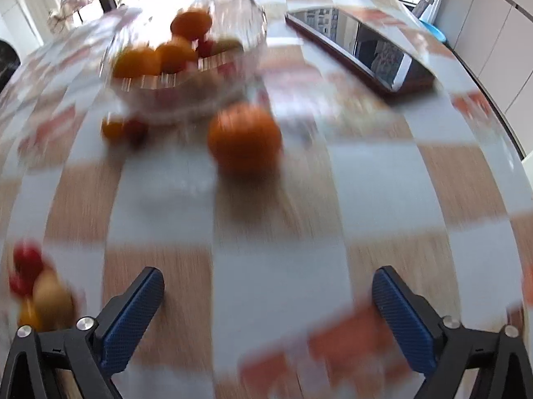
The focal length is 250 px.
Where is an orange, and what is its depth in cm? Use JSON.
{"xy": [245, 140], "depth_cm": 12.4}
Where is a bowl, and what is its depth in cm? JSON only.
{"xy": [199, 90], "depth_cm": 14.5}
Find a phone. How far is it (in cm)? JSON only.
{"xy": [389, 70], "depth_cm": 17.7}
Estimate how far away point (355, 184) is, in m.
0.139
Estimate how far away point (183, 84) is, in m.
0.133
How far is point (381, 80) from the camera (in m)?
0.170
